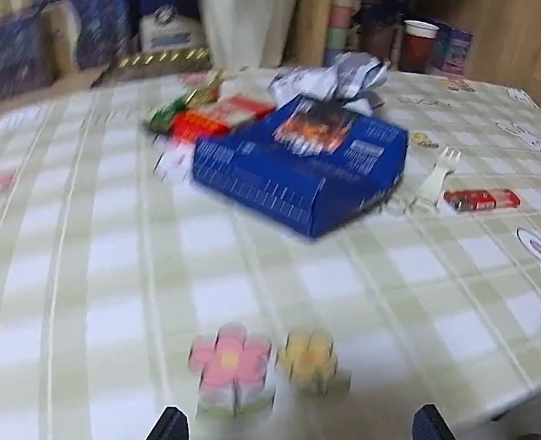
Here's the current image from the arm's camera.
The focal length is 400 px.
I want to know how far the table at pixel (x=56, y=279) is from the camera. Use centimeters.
23.3 cm
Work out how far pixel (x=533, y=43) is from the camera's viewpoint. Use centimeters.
68.4 cm
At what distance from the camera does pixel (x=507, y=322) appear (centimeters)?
21.8 cm
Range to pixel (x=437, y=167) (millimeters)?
358 mm
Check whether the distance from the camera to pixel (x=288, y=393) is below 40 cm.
Yes
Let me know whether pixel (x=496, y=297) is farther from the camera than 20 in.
No
